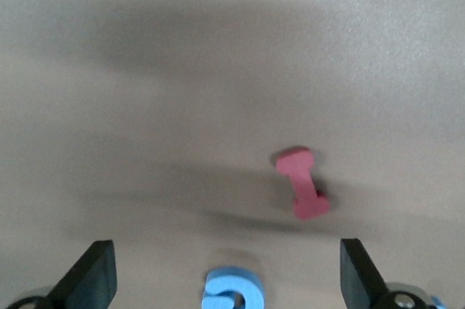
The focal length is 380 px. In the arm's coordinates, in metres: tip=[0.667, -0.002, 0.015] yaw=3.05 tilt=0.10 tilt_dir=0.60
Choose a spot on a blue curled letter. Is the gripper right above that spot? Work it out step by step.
Blue curled letter: pixel (226, 282)
Spot straight below the gripper: (233, 224)
Gap right in the picture ≈ -0.004 m
Gap up in the picture ≈ -0.027 m
Picture right, in the arm's axes = (cos(yaw), sin(yaw)) = (cos(3.05), sin(3.05)) = (-0.996, 0.091)
Picture up, in the arm's axes = (-sin(yaw), cos(yaw)) = (-0.091, -0.996)
Move = gap right × picture right + gap up × picture up = -0.004 × (-0.996, 0.091) + (-0.027) × (-0.091, -0.996) = (0.006, 0.027) m
Goal = tip + move = (0.667, -0.002) + (0.006, 0.027) = (0.673, 0.025) m
Length of the move = √(0.006² + 0.027²) = 0.028 m
Lined up (within 0.02 m)? 0.028 ≥ 0.02, so no
